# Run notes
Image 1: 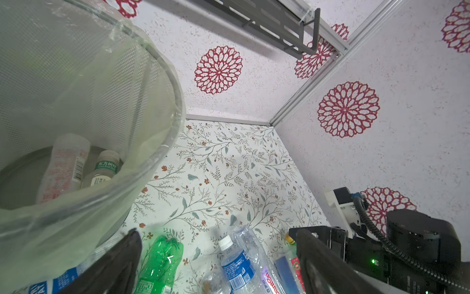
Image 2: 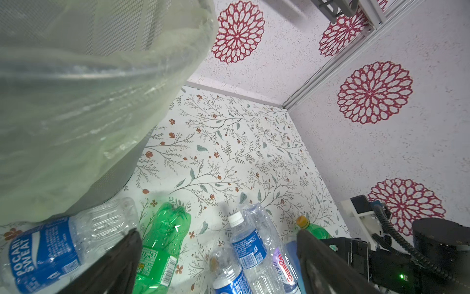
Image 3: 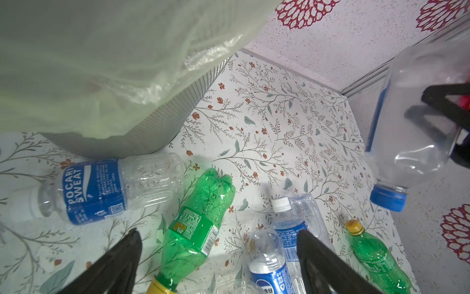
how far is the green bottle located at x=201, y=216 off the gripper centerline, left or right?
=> Left: 28 mm
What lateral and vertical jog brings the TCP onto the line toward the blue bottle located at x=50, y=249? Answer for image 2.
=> Left: 187 mm, down: 86 mm
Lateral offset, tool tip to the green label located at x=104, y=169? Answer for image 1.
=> Left: 240 mm
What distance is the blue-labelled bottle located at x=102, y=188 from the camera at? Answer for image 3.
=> Around 166 mm
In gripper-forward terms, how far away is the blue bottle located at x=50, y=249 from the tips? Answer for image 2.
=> Around 49 mm
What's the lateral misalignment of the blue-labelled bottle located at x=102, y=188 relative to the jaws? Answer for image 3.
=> Left: 123 mm
